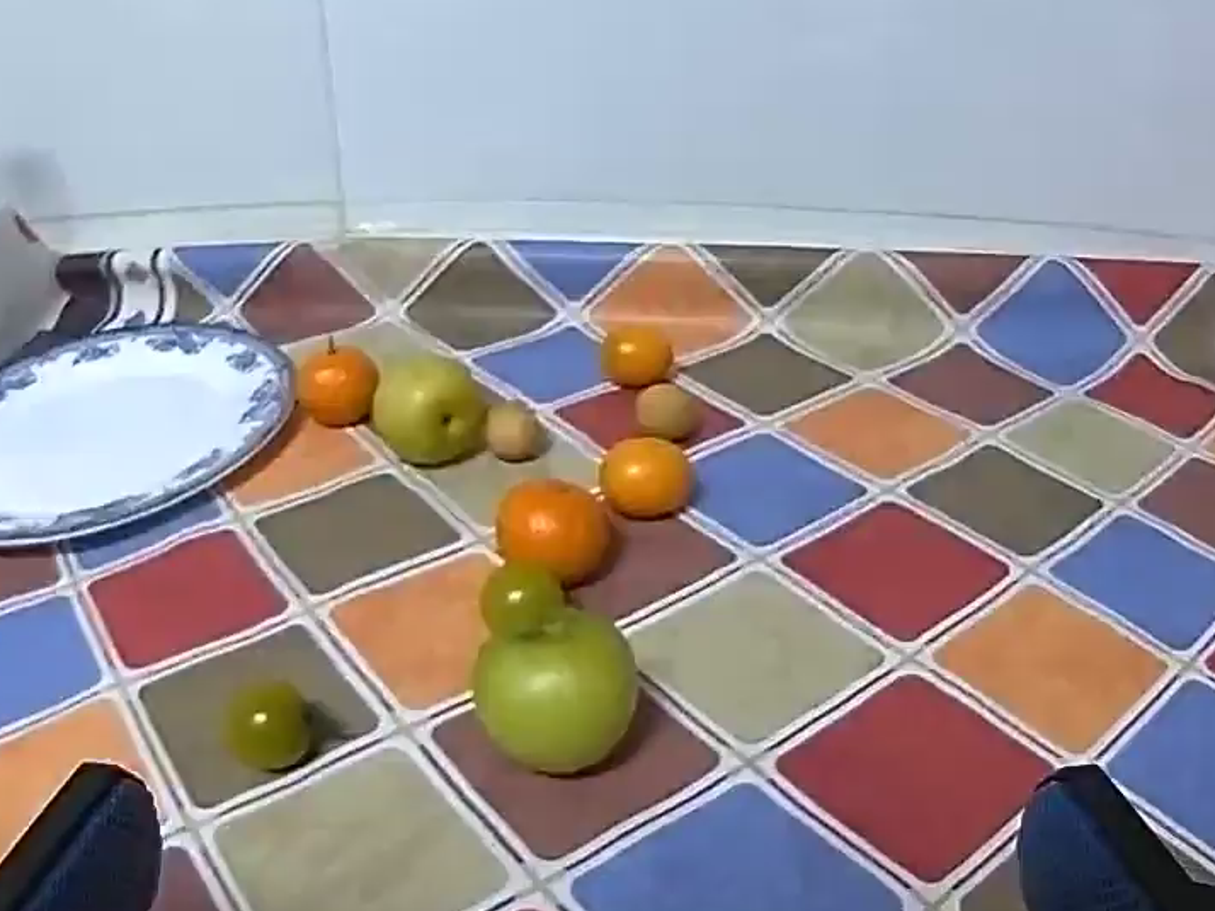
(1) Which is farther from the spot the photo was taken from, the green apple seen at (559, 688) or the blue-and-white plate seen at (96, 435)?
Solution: The blue-and-white plate.
